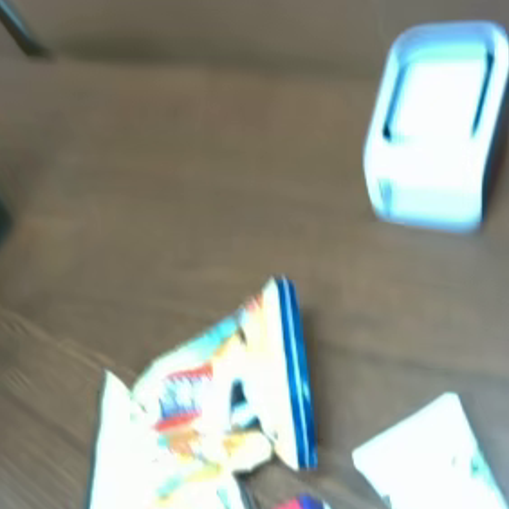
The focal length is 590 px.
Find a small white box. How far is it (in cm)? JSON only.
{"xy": [437, 129], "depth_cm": 42.6}
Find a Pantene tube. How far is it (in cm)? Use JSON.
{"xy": [421, 462], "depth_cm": 35.9}
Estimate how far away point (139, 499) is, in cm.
41.4
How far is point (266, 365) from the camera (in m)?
0.40
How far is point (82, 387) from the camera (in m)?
0.54
